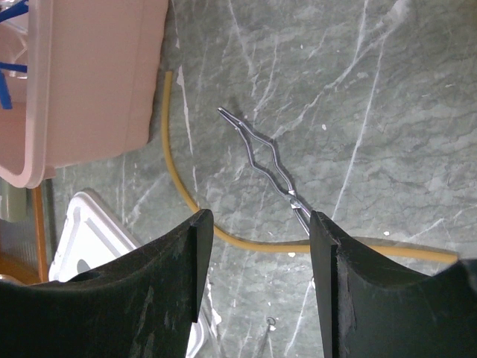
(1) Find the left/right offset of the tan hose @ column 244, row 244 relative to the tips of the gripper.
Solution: Taken left-right from the claw, the tan hose @ column 244, row 244 is located 0.025 m to the left.
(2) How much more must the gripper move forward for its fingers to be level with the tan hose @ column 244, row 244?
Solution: The approach-axis offset between the TCP and the tan hose @ column 244, row 244 is 0.088 m.
